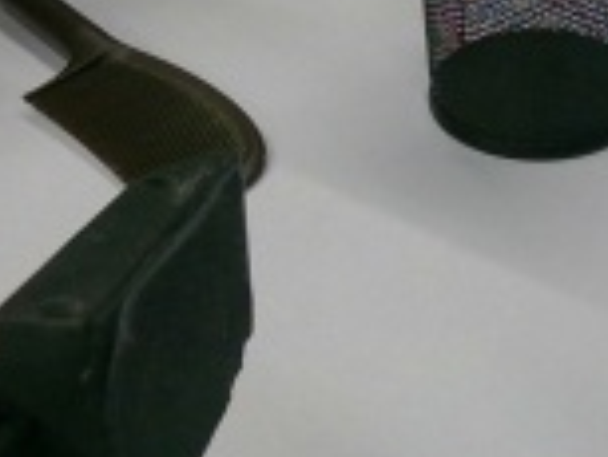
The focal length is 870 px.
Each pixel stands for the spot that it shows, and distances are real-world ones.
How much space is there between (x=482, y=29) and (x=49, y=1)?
8.41 inches

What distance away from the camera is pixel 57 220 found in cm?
31.0

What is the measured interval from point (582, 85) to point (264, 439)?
0.489ft

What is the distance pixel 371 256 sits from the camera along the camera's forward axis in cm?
27.2

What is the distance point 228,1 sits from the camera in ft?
1.365

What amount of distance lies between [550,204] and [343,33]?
0.476ft

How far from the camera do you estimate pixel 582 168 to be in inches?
11.32

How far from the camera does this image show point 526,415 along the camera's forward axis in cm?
21.9

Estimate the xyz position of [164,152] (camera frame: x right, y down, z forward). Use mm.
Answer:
(-47, -27, 318)

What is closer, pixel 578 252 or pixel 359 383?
pixel 359 383

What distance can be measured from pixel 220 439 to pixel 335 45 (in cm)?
19.6

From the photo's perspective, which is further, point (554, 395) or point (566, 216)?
point (566, 216)

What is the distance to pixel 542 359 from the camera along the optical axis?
0.232 metres

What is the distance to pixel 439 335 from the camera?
0.244 meters

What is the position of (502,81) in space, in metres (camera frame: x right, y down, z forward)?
(0.066, -0.049, 0.278)

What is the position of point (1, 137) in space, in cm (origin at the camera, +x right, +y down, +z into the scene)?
(-11.1, -3.6, 35.2)

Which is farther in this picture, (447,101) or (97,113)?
(97,113)

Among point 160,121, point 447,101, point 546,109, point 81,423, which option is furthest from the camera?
point 160,121

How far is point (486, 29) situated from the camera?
267mm

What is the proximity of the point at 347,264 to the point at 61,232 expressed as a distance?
3.84 inches

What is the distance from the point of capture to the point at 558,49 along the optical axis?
0.265m

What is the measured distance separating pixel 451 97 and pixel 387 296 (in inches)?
3.25

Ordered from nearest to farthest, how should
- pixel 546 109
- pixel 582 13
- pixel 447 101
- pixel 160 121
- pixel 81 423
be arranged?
1. pixel 81 423
2. pixel 582 13
3. pixel 546 109
4. pixel 447 101
5. pixel 160 121
